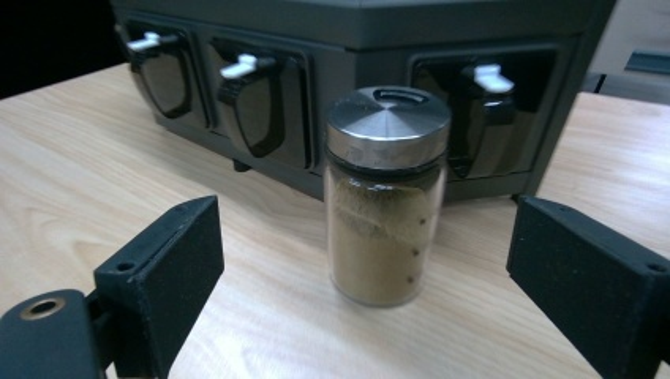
Operator: In the real world, how wide is the brown spice jar? Tell me briefly.
Robot: Width-wise, the brown spice jar comes in at 51mm.
Operator: How long is the brown spice jar, as best you can tell? Use a full sentence.
Robot: The longest side of the brown spice jar is approximately 105mm.
Operator: What distance separates the rack @ (356, 30) from the brown spice jar @ (384, 213)? Use a full sentence.
Robot: The distance of the rack from the brown spice jar is about 82mm.
Operator: How far is the brown spice jar from where the picture was taken? Use a full sentence.
Robot: The camera's distance to the brown spice jar comes out to 140mm.
Operator: camera to the rack distance pls
Use a full sentence.
Robot: From the viewpoint of this photo, the rack is 152mm away.
